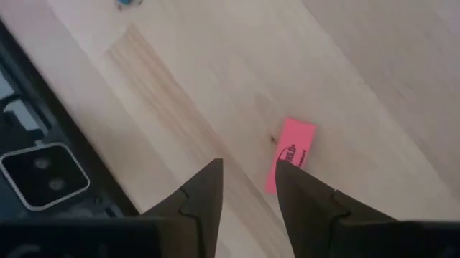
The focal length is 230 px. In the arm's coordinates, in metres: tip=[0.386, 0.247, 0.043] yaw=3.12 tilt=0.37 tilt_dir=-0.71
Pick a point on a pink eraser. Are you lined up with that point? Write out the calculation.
Pink eraser: at (292, 152)
Spot straight below the gripper: (265, 148)
Gap right in the picture ≈ 0.017 m
Gap up in the picture ≈ -0.001 m
Picture right, in the arm's axes = (cos(yaw), sin(yaw)) = (cos(3.12), sin(3.12)) = (-1.000, 0.022)
Picture up, in the arm's axes = (-sin(yaw), cos(yaw)) = (-0.022, -1.000)
Move = gap right × picture right + gap up × picture up = 0.017 × (-1.000, 0.022) + (-0.001) × (-0.022, -1.000) = (-0.017, 0.001) m
Goal = tip + move = (0.386, 0.247) + (-0.017, 0.001) = (0.369, 0.248) m
Distance to move = √((-0.017)² + 0.001²) = 0.017 m
Lined up (within 0.02 m)? 0.017 < 0.02, so yes
